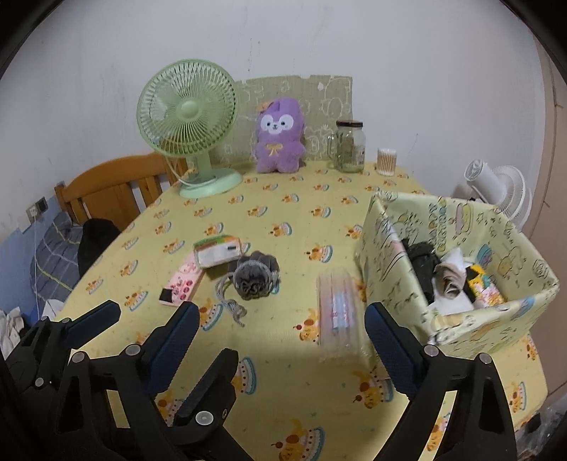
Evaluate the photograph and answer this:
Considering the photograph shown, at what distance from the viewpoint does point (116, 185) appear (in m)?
0.698

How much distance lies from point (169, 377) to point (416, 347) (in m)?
0.103

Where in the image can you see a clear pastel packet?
(336, 312)

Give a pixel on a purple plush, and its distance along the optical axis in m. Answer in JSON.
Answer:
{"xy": [280, 138], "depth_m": 0.515}

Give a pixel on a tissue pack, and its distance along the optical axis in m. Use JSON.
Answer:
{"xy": [220, 253], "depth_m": 0.238}

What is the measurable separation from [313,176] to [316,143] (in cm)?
16.6

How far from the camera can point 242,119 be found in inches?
22.83

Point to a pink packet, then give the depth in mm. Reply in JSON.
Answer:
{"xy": [184, 283], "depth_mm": 246}

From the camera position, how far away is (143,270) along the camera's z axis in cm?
28.4

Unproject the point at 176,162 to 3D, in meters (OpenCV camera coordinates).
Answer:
(-0.354, -0.275, 0.635)

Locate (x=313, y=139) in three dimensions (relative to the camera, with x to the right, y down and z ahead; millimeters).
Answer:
(96, -317, 605)

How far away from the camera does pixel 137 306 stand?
22.9 cm

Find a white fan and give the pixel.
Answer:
[496,187]

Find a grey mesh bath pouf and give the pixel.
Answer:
(257, 275)

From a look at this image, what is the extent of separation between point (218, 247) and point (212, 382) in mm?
175

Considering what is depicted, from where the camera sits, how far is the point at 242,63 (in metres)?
0.468

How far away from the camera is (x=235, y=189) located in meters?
0.502

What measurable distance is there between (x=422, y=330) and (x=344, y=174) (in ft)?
1.682

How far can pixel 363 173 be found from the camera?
0.539 metres

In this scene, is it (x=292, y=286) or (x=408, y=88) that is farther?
(x=408, y=88)

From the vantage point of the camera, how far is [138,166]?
648mm

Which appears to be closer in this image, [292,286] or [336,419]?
[336,419]

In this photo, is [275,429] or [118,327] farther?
[118,327]
